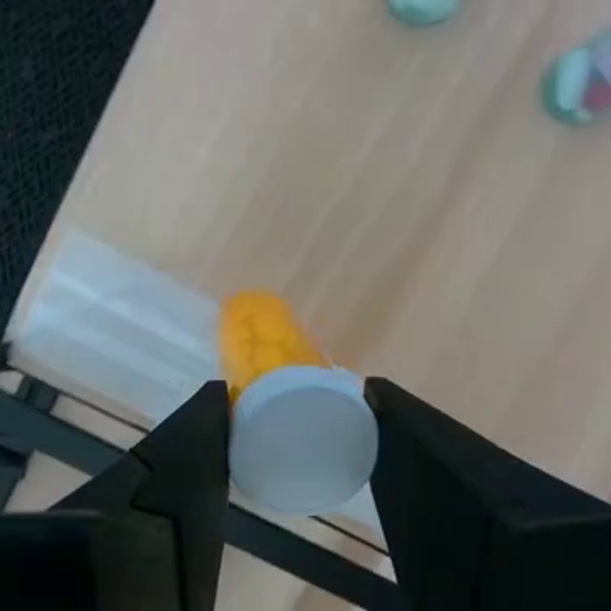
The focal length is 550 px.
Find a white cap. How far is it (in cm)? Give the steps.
Location: (302, 426)
Edges: (303, 367), (303, 513)
Size in pixels = 513 - 367 = 146 px
Physical size ≈ 2.6 cm
Distance from the camera = focal length × physical size / size in pixels = 550 × 2.6 / 146 = 9.8 cm
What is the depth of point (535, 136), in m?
0.16
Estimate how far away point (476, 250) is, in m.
0.17
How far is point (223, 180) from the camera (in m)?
0.17
